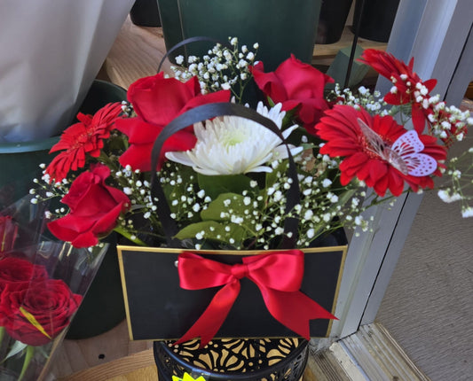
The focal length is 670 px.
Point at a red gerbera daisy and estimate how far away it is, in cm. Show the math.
Position in the image: (366, 153)
Edges: (319, 123), (432, 182)
Size in pixels = sqrt((432 - 319)^2 + (182 - 123)^2) = 127 px
Real size: about 10.2 cm
Depth = focal length * real size / size in pixels = 670 * 10.2 / 127 = 53.8 cm
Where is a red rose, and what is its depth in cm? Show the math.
Position in the image: (160, 113)
Edges: (120, 163), (196, 77)
Size in pixels = sqrt((196 - 120)^2 + (163 - 77)^2) = 115 px
Real size: about 9.9 cm
Depth = focal length * real size / size in pixels = 670 * 9.9 / 115 = 57.7 cm
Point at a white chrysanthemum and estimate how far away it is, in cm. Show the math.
Position in the image: (235, 144)
Edges: (169, 159), (295, 127)
Size in pixels = sqrt((295 - 169)^2 + (159 - 127)^2) = 130 px
Real size: about 10.9 cm
Depth = focal length * real size / size in pixels = 670 * 10.9 / 130 = 56.2 cm
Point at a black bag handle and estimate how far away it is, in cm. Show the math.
Position in the image: (202, 117)
Edges: (156, 140), (298, 195)
Size in pixels = sqrt((298 - 156)^2 + (195 - 140)^2) = 152 px
Real size: about 12.2 cm
Depth = focal length * real size / size in pixels = 670 * 12.2 / 152 = 53.8 cm
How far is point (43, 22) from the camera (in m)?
0.710
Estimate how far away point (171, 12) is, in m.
0.866
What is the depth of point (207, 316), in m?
0.635
